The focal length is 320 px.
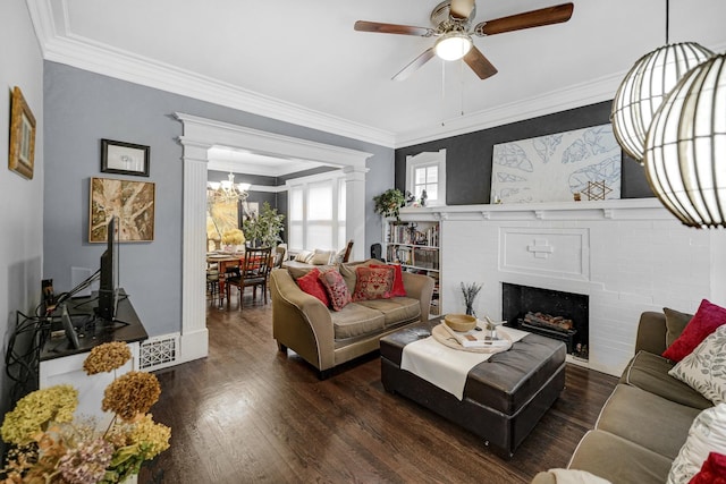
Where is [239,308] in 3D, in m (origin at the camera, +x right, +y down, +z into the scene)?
(-1.91, 1.04, 4.97)

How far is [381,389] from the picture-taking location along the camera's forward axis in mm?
2637

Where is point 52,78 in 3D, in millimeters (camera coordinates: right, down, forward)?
(-2386, -1256, 2459)

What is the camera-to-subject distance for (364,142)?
4723 mm

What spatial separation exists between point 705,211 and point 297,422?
2322 millimetres

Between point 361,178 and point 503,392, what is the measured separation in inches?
137

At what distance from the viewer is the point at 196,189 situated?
311 cm

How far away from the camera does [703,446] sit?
937mm

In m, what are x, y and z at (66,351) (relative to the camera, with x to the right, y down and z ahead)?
(-1.28, 0.47, 1.38)

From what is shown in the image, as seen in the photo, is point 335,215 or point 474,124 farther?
point 335,215

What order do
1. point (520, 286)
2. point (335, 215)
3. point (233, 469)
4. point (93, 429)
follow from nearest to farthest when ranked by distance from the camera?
point (93, 429), point (233, 469), point (520, 286), point (335, 215)

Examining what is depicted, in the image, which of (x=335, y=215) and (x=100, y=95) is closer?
(x=100, y=95)

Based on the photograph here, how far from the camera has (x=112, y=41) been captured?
8.21ft

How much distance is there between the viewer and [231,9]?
2.11 m

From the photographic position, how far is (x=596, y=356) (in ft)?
10.0

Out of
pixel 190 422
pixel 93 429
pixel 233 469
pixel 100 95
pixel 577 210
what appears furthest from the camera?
pixel 577 210

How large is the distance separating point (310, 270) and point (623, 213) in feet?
9.88

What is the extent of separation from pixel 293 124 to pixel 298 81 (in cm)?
78

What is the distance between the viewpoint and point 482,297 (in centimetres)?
388

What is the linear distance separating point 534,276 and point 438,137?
89.3 inches

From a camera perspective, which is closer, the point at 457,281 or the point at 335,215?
the point at 457,281

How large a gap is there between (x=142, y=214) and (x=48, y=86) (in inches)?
44.1

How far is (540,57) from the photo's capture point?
8.74ft
